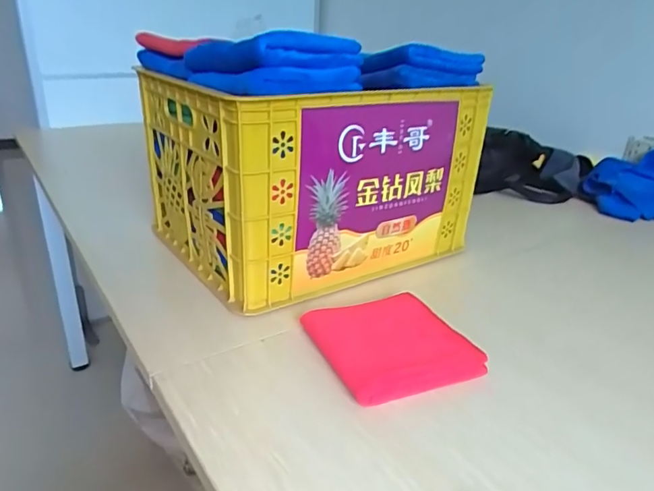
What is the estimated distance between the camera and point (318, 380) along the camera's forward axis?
0.561 meters

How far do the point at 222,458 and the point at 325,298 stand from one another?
0.341 m

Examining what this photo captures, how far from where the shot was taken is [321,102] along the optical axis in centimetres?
66.2

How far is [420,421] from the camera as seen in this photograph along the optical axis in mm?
516

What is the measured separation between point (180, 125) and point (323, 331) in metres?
0.395

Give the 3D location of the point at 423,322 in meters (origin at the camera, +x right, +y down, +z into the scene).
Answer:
(0.124, 0.099, 0.650)

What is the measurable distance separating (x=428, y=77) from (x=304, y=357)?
517mm

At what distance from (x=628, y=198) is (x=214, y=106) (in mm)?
1134

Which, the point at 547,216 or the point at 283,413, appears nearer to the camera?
the point at 283,413

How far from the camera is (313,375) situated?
56.8 centimetres

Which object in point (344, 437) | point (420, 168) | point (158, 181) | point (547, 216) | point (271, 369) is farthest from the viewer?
point (547, 216)

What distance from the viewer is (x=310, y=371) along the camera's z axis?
573mm

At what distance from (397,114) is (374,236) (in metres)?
0.189

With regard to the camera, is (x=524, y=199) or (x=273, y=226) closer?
(x=273, y=226)

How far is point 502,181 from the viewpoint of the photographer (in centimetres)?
150.4

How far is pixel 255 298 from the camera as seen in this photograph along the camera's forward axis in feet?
2.257

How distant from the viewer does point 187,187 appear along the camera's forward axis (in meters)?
0.794

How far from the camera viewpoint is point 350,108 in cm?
70.1

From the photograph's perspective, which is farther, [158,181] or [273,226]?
[158,181]

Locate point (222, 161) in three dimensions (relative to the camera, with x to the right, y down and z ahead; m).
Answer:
(-0.137, -0.110, 0.660)

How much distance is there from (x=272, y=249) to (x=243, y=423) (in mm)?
251

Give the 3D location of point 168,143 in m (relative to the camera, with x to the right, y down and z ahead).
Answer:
(-0.261, -0.167, 0.829)

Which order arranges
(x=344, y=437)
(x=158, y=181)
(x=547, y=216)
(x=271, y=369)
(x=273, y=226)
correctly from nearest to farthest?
(x=344, y=437) → (x=271, y=369) → (x=273, y=226) → (x=158, y=181) → (x=547, y=216)
